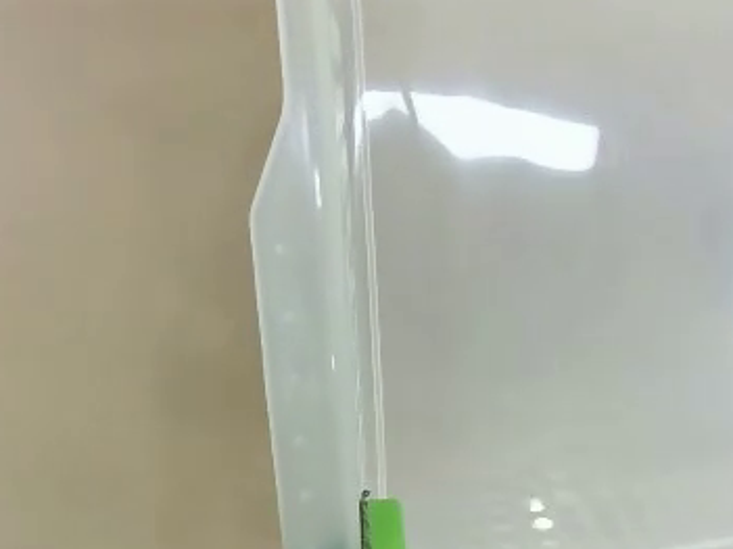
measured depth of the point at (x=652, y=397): 23.0 cm.
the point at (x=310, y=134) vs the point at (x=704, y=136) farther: The point at (x=704, y=136).
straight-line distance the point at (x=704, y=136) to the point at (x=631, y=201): 3.1 cm.
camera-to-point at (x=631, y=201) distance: 21.4 cm.
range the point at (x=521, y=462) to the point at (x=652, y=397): 4.8 cm.
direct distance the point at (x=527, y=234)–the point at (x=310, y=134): 12.1 cm.
